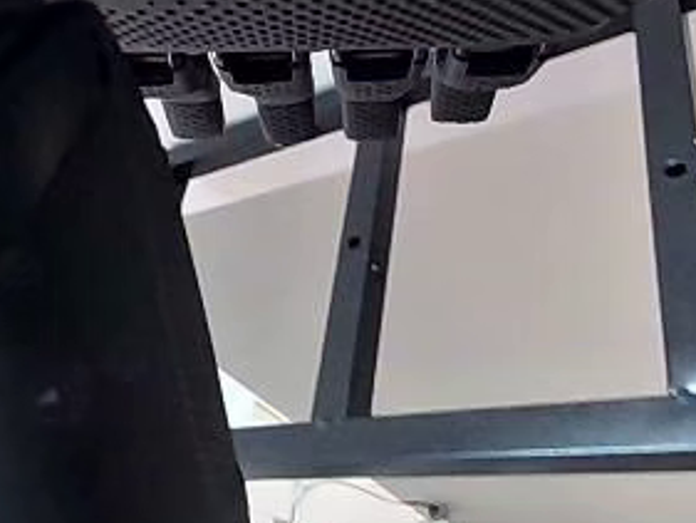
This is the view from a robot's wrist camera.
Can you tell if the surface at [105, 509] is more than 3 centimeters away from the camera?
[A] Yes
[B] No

[A]

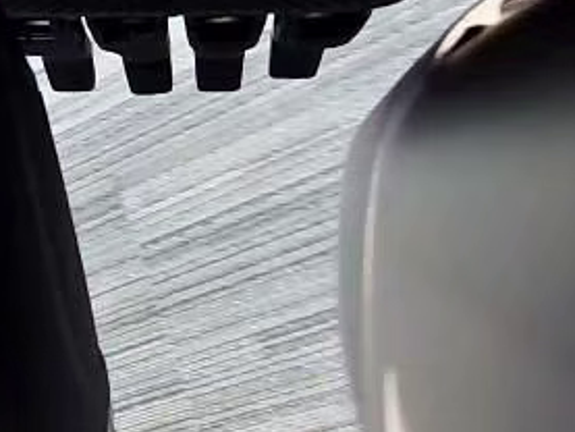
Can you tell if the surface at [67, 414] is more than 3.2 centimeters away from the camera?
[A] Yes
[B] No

[A]

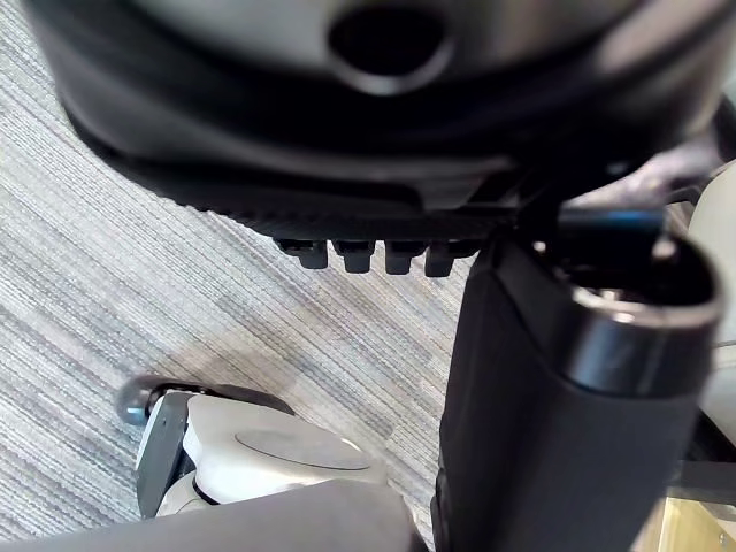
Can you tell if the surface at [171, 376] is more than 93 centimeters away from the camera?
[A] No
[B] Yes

[A]

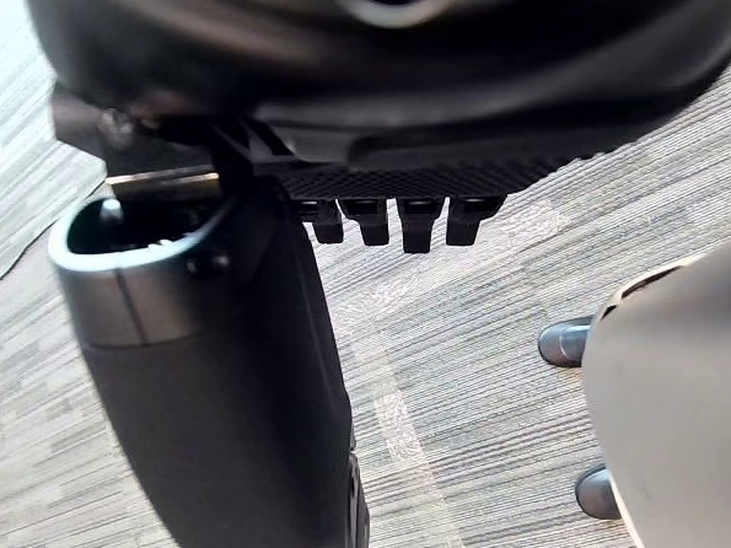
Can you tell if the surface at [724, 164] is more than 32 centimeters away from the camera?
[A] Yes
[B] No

[A]

